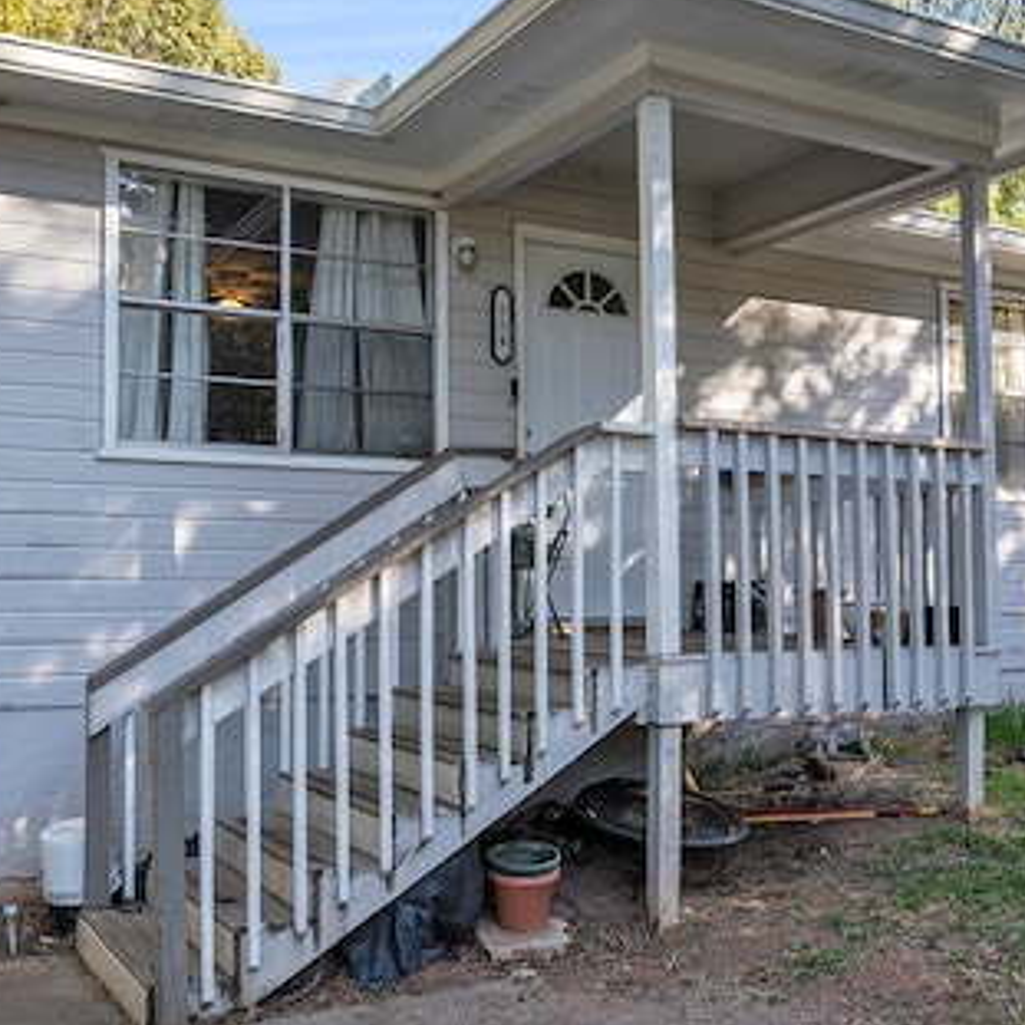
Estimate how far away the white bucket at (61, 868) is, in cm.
427.7
